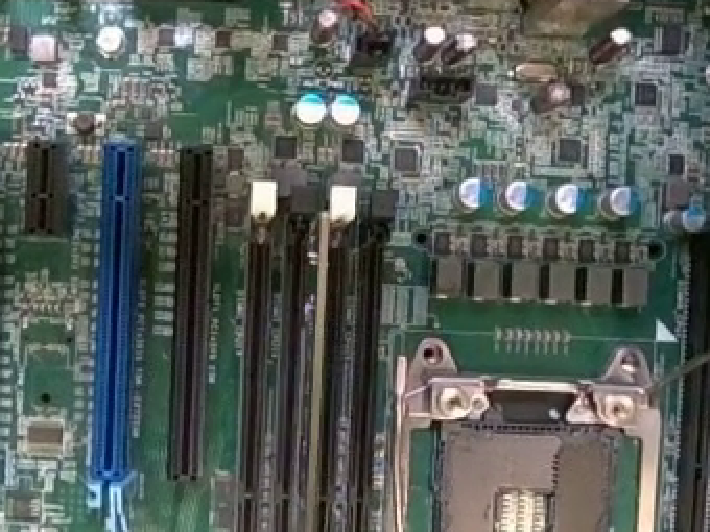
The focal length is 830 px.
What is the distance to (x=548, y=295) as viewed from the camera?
235 millimetres

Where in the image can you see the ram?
(316, 428)

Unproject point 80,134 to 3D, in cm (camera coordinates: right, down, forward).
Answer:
(-7.6, -3.7, 22.3)

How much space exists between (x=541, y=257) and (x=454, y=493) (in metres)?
0.071

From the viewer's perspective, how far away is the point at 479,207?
23.9 cm

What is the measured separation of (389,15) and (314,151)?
0.140 feet

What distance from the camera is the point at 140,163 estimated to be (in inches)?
8.81

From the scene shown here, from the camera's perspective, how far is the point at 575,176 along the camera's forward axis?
244mm

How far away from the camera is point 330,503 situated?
0.226 metres

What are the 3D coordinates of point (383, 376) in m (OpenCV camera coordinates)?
(0.008, 0.031, 0.232)

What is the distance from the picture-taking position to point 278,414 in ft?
0.740

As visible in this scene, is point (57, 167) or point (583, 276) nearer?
point (57, 167)

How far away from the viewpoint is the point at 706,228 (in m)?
0.246

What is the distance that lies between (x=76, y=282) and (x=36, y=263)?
0.012 m

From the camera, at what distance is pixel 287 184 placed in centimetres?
23.0

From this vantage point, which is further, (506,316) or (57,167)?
(506,316)

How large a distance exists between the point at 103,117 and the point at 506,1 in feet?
0.374

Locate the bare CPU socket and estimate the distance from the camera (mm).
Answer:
(527,524), 236 mm
